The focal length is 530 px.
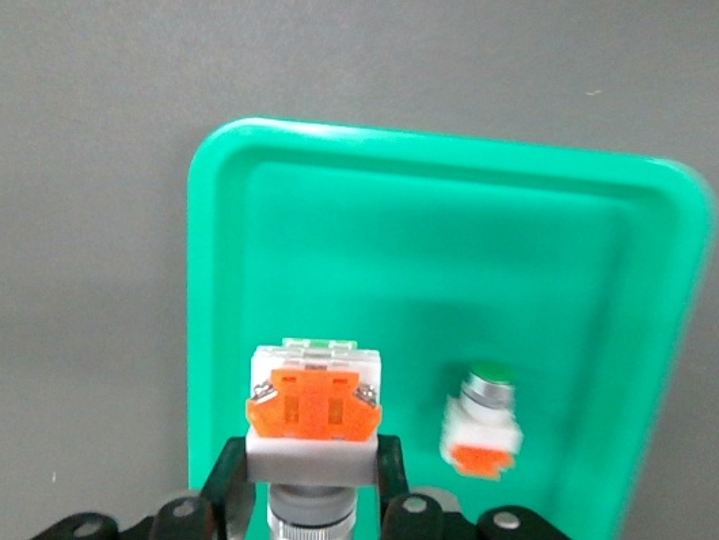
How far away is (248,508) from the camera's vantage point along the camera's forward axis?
0.15m

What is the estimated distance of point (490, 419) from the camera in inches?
11.75

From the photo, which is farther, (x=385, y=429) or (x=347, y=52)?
(x=385, y=429)

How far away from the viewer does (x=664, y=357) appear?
281 millimetres

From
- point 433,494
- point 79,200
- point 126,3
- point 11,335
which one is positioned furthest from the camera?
point 11,335

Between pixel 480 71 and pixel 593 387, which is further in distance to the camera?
pixel 593 387

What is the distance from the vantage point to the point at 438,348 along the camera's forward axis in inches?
12.38

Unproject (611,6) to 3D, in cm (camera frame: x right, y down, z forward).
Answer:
(12.3, -12.9, 26.3)

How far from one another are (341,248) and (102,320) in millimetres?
155

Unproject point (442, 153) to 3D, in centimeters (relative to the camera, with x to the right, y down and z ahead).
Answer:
(4.1, -5.7, 26.2)

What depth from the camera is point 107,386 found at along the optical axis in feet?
1.08

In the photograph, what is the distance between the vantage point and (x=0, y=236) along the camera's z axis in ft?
1.00

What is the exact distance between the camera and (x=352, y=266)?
0.30 meters

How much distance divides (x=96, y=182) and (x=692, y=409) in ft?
1.24

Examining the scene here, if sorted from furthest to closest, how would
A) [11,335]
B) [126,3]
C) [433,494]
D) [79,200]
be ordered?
[11,335] → [79,200] → [126,3] → [433,494]

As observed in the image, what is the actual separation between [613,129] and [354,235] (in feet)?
0.48

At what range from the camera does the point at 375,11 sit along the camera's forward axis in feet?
0.87

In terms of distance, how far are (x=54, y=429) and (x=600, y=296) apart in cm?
35.5

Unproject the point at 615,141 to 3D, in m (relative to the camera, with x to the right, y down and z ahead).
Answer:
(0.134, -0.067, 0.280)

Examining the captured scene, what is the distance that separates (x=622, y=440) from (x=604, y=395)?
1.03 inches

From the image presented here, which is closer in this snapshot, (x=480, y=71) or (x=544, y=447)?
(x=480, y=71)

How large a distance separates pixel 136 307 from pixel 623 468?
0.30 metres

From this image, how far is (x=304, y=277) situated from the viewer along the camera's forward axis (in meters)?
0.30
